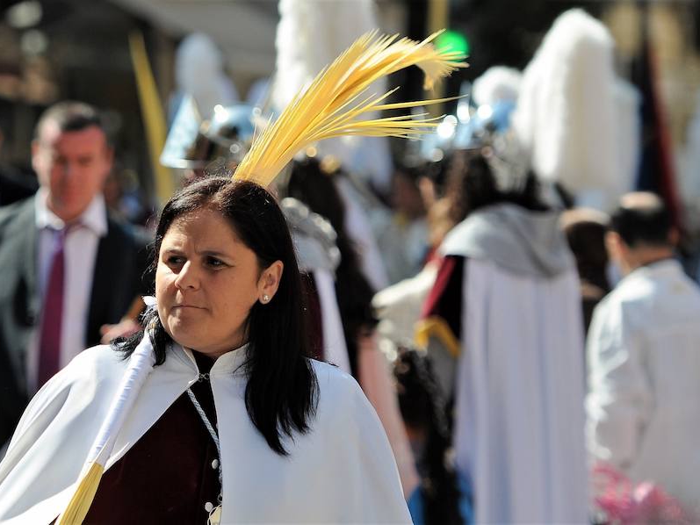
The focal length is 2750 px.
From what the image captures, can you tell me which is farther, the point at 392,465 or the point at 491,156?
the point at 491,156

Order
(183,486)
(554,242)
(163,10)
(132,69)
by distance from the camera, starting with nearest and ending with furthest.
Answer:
(183,486) < (554,242) < (163,10) < (132,69)

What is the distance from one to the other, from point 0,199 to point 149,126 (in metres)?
1.86

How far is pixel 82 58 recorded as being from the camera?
40.3 meters

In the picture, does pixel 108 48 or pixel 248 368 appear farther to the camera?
pixel 108 48

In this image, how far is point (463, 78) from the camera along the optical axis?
84.3 ft

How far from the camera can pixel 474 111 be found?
1330 centimetres

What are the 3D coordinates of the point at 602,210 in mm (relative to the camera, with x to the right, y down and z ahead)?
(1643, -341, 17890)

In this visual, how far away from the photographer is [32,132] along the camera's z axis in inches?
1462

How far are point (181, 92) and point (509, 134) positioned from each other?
6.95 m

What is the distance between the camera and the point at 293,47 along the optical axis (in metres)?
11.1

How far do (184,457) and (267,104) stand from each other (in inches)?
206

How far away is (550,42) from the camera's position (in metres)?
14.8

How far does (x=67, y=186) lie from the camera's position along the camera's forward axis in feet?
34.6

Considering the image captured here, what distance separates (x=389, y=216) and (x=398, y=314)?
6.57 meters

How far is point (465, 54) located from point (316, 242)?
9.52 feet

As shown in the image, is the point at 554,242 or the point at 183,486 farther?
the point at 554,242

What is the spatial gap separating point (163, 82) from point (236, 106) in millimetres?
24089

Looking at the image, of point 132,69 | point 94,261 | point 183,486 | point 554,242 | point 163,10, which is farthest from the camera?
point 132,69

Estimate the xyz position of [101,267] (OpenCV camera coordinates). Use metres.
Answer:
(-0.95, 0.02, 10.50)

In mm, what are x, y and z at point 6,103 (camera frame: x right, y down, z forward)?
(-4386, -2036, 35063)

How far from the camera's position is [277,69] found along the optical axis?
11313mm

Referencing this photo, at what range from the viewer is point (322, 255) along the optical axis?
32.2ft
